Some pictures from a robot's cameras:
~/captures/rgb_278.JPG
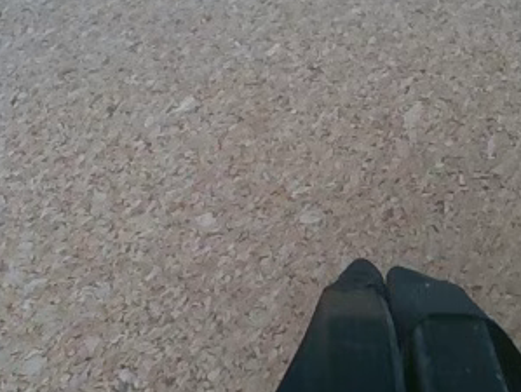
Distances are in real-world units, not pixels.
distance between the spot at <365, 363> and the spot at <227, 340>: 1.7 in
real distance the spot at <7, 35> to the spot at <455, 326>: 6.0 in
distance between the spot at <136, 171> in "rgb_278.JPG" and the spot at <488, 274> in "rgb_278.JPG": 2.8 in
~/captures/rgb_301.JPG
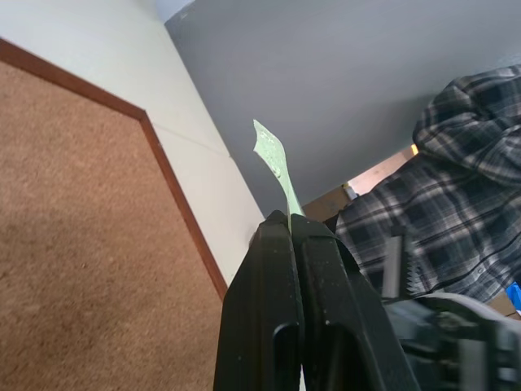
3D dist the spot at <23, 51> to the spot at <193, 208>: 7.4 in
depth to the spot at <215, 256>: 12.6 in
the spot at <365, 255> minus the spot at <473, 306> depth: 19.7 in
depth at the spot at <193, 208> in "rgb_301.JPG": 13.2 in
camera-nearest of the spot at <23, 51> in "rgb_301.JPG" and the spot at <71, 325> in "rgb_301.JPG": the spot at <71, 325> in "rgb_301.JPG"
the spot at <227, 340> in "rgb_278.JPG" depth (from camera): 4.2 in
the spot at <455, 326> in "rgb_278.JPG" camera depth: 3.0 in
